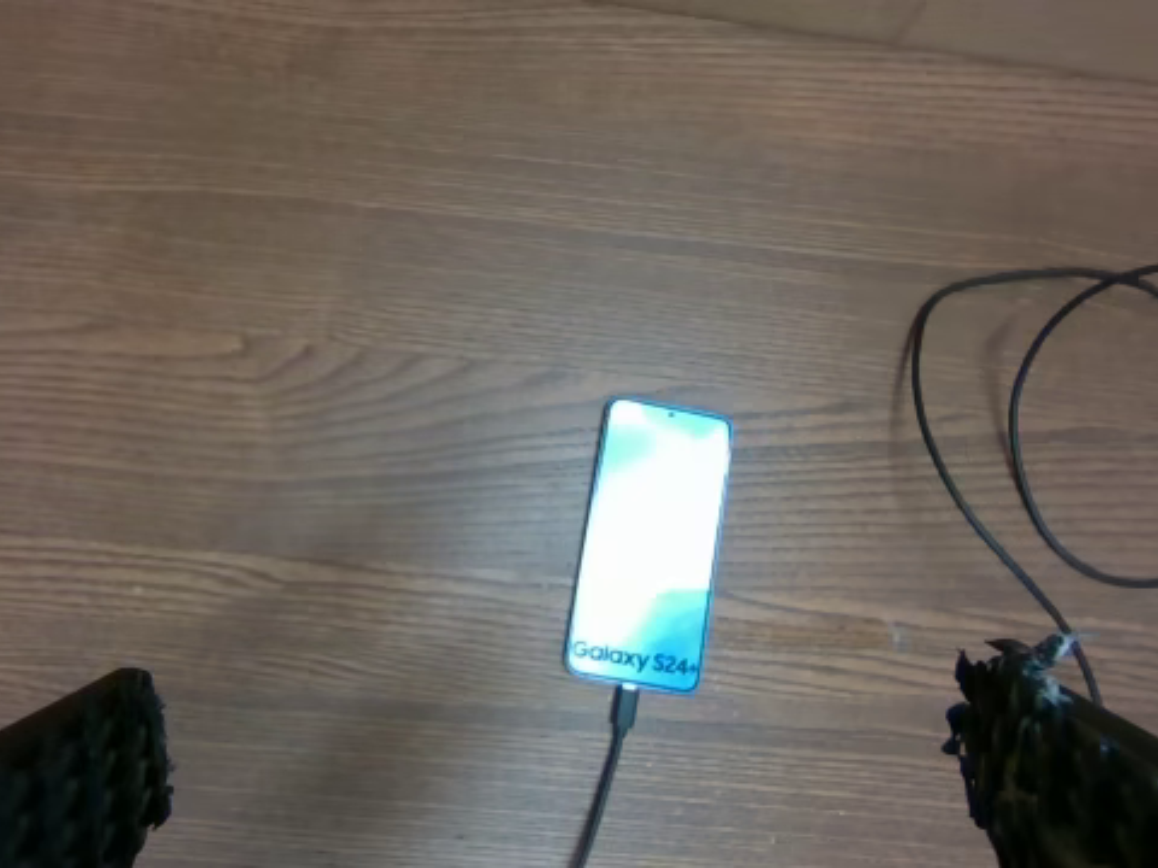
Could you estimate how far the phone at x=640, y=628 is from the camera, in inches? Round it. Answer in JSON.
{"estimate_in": 17}
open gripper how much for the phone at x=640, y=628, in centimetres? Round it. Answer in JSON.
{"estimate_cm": 8}
